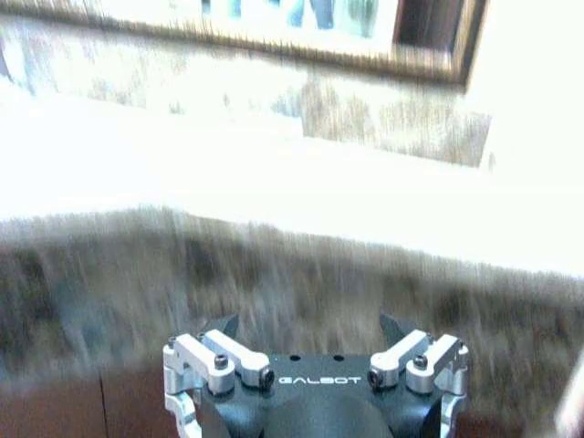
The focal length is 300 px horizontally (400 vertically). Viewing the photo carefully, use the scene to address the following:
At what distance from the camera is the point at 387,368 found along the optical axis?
0.119 m

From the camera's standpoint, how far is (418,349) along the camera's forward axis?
13.6cm

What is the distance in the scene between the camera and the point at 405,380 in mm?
124

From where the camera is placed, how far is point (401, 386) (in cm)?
12.2
